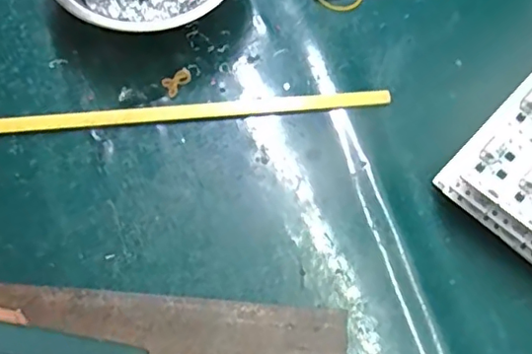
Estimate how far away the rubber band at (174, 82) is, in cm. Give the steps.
Endpoints: (164, 89), (191, 75)
Actual size ~ 2.0 cm
Apparent size = sqrt((191 - 164)**2 + (89 - 75)**2) = 30 px
Focal length ~ 560 px
Distance from the camera = focal length * actual size / apparent size = 560 * 2.0 / 30 = 37.3 cm
